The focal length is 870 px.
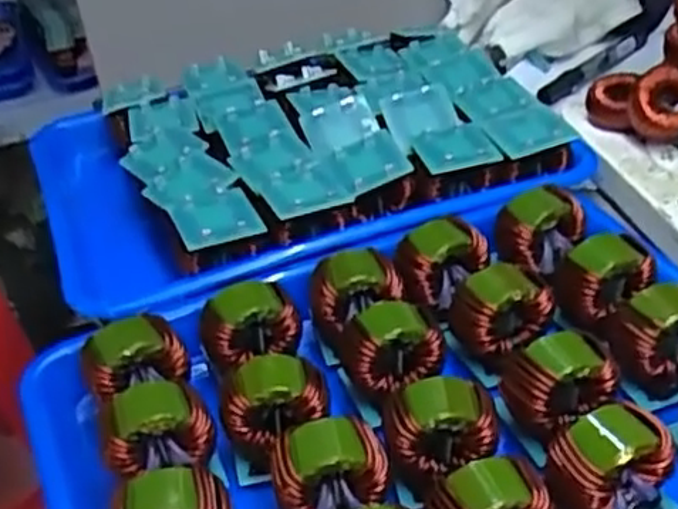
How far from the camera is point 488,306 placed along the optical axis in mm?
417

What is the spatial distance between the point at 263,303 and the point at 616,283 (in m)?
0.18

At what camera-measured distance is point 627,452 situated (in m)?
0.33

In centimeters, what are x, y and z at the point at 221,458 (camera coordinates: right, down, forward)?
(-5.5, 9.6, 39.7)

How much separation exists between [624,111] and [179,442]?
1.197 ft

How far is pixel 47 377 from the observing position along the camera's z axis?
0.43m

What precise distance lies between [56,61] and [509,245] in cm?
113.8

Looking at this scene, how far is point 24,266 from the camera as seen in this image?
64.81 inches

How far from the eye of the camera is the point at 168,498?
1.070 ft

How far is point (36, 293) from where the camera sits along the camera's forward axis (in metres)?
1.65

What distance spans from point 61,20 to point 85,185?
3.342ft

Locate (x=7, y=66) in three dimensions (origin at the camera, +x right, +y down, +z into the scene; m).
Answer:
(-0.544, -0.300, 1.512)

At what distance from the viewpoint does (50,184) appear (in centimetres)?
61.4

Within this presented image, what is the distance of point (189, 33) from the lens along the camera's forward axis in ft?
3.84

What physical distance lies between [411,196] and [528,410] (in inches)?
7.84

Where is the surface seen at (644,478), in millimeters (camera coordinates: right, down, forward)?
(126, 92, 345)

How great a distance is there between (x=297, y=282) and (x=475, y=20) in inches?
14.88

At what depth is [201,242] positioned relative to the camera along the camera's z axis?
0.48 m

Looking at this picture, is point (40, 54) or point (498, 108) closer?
point (498, 108)
